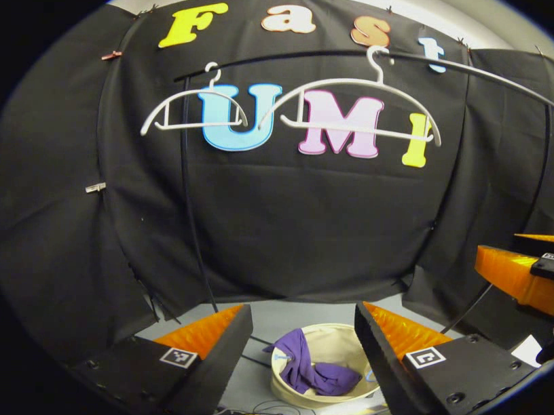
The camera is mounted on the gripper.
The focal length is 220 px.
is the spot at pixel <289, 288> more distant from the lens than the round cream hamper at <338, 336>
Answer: yes
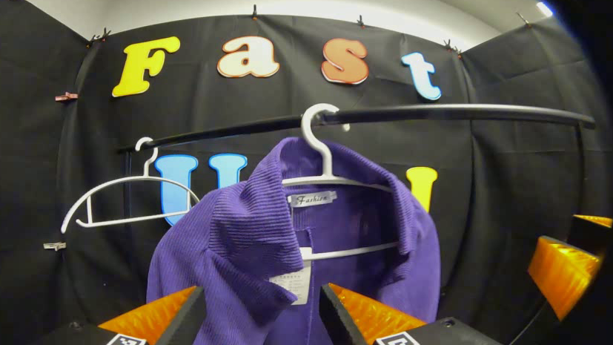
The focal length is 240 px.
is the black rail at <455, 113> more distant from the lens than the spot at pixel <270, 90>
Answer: no
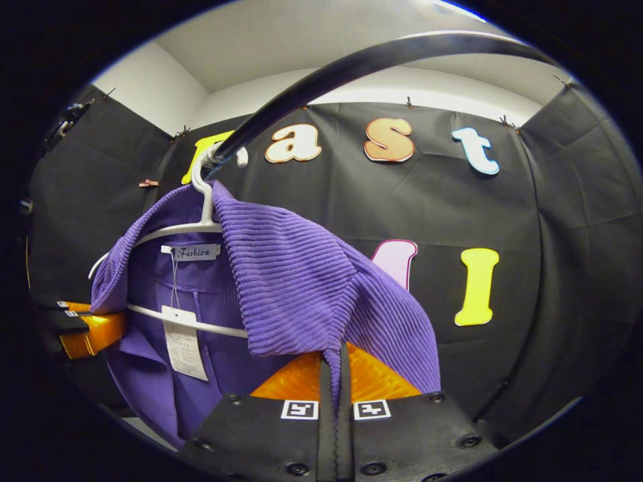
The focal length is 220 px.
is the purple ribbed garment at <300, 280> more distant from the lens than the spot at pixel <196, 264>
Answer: no
